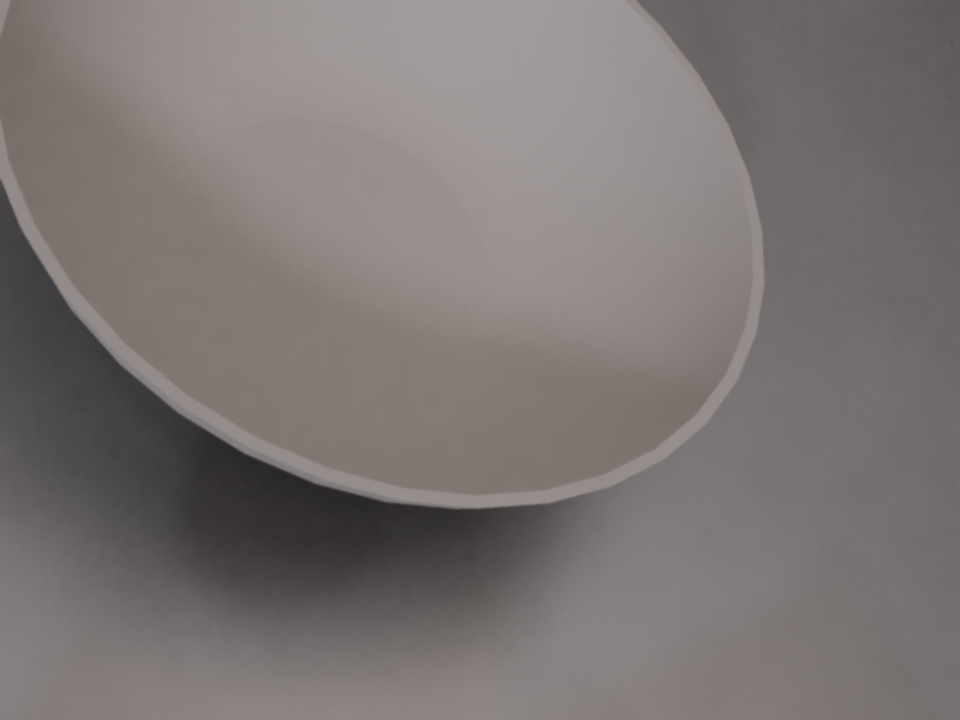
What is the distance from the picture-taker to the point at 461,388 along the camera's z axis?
0.457 metres

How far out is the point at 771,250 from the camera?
53.3 centimetres

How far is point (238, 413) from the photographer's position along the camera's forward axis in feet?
1.366

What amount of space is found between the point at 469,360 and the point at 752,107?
0.150 metres

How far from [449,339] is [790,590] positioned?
10.5 cm

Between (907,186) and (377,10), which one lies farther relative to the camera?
(907,186)

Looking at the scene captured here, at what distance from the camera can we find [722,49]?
0.572m

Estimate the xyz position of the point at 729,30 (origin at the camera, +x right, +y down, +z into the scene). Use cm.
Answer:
(7.6, -10.0, 57.8)

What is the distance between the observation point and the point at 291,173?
0.474 meters

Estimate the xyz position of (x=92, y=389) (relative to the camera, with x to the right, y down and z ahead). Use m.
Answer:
(-0.086, 0.007, 0.422)

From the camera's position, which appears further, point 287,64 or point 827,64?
point 827,64

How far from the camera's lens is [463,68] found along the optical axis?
1.644 feet

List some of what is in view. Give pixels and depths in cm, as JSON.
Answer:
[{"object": "bowl", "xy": [392, 230], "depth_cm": 47.7}]

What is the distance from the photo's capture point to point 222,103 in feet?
1.561

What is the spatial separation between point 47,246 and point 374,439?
0.092 m

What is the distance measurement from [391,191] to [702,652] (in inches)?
5.49

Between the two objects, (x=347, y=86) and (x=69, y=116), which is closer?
(x=69, y=116)

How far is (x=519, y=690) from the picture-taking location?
0.424 m
